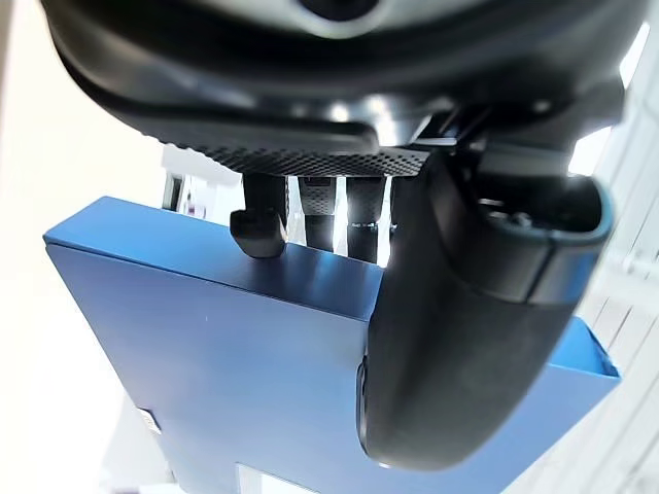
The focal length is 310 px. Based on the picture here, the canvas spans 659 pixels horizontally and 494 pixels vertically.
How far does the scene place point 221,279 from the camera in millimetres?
119

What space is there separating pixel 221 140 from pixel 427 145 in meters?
0.04

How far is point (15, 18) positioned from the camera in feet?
0.37

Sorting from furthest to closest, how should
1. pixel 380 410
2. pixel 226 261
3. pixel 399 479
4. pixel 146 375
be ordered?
pixel 399 479, pixel 146 375, pixel 226 261, pixel 380 410

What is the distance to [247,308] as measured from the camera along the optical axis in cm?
12.5

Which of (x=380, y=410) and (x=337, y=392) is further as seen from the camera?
(x=337, y=392)

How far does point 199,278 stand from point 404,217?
0.288 ft

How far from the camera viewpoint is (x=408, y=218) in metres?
0.06

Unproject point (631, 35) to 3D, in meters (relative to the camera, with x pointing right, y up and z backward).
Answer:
(0.036, 0.028, -0.038)

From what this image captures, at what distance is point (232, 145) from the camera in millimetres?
64

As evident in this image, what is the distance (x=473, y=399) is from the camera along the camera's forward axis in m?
0.06

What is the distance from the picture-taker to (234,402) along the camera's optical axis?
0.18 metres

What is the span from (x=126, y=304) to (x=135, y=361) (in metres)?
0.05

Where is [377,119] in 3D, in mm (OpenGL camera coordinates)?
(6, 24, -53)

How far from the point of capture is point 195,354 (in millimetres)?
154

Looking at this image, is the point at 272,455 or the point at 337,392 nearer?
the point at 337,392

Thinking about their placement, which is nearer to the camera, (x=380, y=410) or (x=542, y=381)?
(x=380, y=410)

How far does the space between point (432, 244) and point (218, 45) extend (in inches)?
1.80

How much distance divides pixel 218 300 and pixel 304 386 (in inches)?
2.39

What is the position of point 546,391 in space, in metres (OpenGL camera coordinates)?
(0.082, -0.053, -0.127)

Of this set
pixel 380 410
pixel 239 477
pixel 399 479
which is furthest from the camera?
pixel 239 477

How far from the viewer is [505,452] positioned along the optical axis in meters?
0.15

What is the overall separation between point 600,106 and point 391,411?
70mm
